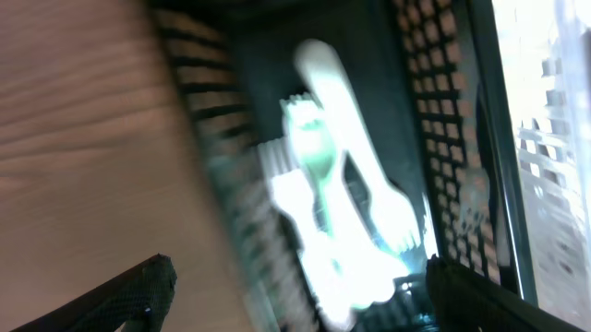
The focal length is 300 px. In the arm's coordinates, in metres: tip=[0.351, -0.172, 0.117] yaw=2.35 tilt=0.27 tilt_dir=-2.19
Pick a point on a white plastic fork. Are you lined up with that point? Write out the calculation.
White plastic fork: at (288, 185)
Spot straight below the gripper: (305, 179)
Error right in the picture ~ -0.012 m
Error up in the picture ~ -0.005 m
Picture right, in the arm's axes = (cos(yaw), sin(yaw)) = (cos(2.35), sin(2.35)) = (-0.703, 0.711)
Picture up, in the arm's axes = (-sin(yaw), cos(yaw)) = (-0.711, -0.703)
Move = error right * picture right + error up * picture up = -0.012 * (-0.703, 0.711) + (-0.005) * (-0.711, -0.703) = (0.012, -0.005) m
Target = tip + move = (0.351, -0.172) + (0.012, -0.005) = (0.363, -0.177) m
Length of the move = sqrt(0.012**2 + (-0.005)**2) = 0.013 m
Lined up (within 0.02 m)? 0.013 < 0.02, so yes
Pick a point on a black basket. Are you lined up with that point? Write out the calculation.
Black basket: at (417, 46)
Spot straight below the gripper: (305, 179)
Error right in the picture ~ 0.072 m
Error up in the picture ~ 0.092 m
Picture right, in the arm's axes = (cos(yaw), sin(yaw)) = (cos(2.35), sin(2.35)) = (-0.703, 0.711)
Picture up, in the arm's axes = (-sin(yaw), cos(yaw)) = (-0.711, -0.703)
Move = error right * picture right + error up * picture up = 0.072 * (-0.703, 0.711) + 0.092 * (-0.711, -0.703) = (-0.116, -0.013) m
Target = tip + move = (0.351, -0.172) + (-0.116, -0.013) = (0.235, -0.185) m
Length of the move = sqrt((-0.116)**2 + (-0.013)**2) = 0.117 m
Lined up (within 0.02 m)? 0.117 >= 0.02, so no
